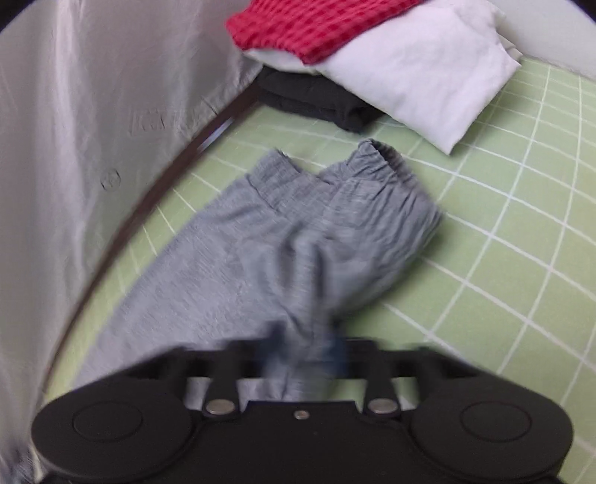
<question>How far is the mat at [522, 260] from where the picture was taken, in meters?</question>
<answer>0.13 meters</answer>
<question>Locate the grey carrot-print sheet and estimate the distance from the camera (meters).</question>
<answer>I can't tell, because I don't see any grey carrot-print sheet.</answer>
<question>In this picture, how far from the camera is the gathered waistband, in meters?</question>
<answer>0.18 meters</answer>
